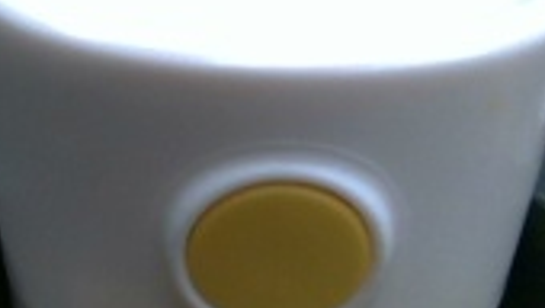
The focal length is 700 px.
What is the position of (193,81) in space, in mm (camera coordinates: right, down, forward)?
(-6, -6, 53)

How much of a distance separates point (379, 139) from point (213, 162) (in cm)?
1.3

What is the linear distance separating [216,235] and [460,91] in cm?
2.3

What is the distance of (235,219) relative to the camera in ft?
0.190

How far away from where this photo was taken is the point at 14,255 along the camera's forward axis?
71 mm

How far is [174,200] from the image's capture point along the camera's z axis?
0.058 m

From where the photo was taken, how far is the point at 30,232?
67 millimetres

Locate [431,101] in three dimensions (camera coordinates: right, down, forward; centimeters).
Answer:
(1.2, -0.4, 5.7)

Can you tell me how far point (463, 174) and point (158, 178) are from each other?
2.6 cm

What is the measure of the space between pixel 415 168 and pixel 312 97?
1.2 cm

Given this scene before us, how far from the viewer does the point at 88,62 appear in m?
0.054

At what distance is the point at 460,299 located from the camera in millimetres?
72

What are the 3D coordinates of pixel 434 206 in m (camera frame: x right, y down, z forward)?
(0.014, 0.005, 0.063)

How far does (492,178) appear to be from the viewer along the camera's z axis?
0.066 meters

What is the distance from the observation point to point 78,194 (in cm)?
6.0

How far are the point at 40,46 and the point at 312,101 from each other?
0.89 inches

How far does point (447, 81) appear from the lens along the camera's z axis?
0.188 feet
